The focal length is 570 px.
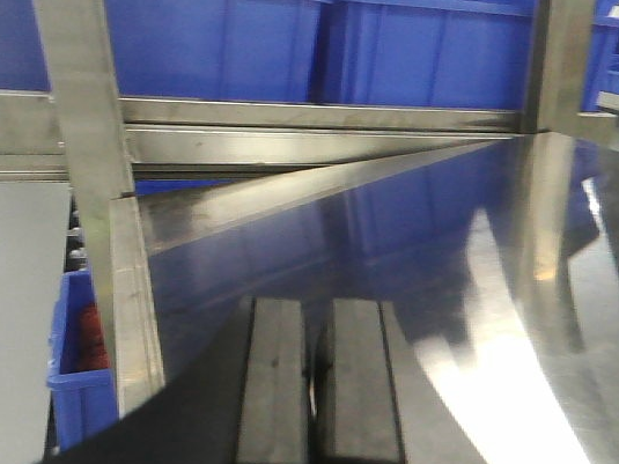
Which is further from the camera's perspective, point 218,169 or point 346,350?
point 218,169

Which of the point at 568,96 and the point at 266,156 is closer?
the point at 266,156

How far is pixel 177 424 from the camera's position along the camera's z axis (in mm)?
75

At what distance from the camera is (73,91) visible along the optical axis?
1.811ft

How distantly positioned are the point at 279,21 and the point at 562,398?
0.59 m

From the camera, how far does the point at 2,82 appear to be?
2.086ft

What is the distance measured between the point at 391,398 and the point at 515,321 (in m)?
0.31

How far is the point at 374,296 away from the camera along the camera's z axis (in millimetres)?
400

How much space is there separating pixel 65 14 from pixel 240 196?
238 millimetres

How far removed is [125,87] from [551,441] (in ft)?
2.01

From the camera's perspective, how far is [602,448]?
0.881 feet

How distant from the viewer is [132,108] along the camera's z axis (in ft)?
2.06

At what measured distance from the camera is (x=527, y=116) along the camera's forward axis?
810 millimetres

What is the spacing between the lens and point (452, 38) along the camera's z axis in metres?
0.78

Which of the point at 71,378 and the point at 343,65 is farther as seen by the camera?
the point at 71,378

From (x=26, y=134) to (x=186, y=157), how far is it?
0.17 meters

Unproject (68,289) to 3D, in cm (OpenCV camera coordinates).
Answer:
(-43.8, 10.5, 104.0)

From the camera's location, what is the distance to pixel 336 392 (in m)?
0.09

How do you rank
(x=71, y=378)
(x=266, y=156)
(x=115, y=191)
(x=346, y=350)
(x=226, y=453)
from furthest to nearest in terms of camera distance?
(x=71, y=378) > (x=266, y=156) > (x=115, y=191) > (x=346, y=350) > (x=226, y=453)

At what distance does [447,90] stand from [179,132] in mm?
396

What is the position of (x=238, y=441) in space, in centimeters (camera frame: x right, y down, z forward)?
(-0.9, 2.6, 7.3)

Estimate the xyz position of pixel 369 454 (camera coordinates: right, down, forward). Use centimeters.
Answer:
(0.8, 2.8, 7.4)

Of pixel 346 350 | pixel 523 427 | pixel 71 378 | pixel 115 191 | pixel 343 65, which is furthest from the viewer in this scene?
pixel 71 378
